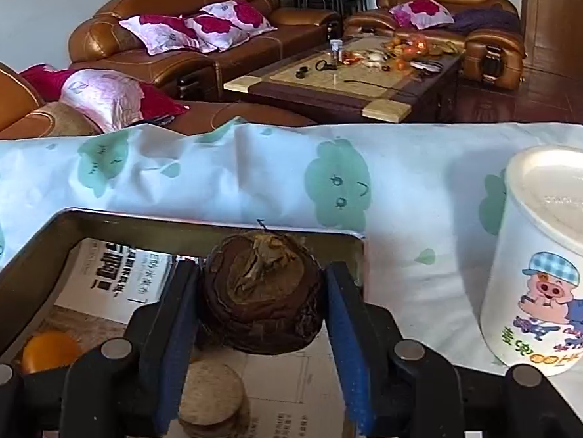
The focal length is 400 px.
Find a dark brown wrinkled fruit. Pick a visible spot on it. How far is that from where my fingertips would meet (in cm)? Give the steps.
Where the fingertips would meet: at (262, 280), depth ≈ 12.9 cm
Dark brown wrinkled fruit: at (259, 298), depth ≈ 10.4 cm
Forward = object depth - fingertip depth = 10.4 - 12.9 = -2.5 cm
Right of the fingertips ≈ -0.1 cm
Down from the fingertips ≈ -0.2 cm
Distance = sqrt(forward^2 + right^2 + down^2) = sqrt((-2.5)^2 + (-0.1)^2 + (-0.2)^2) = 2.5 cm
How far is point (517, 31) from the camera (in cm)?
279.8
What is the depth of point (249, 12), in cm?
305.7
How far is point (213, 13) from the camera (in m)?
2.840
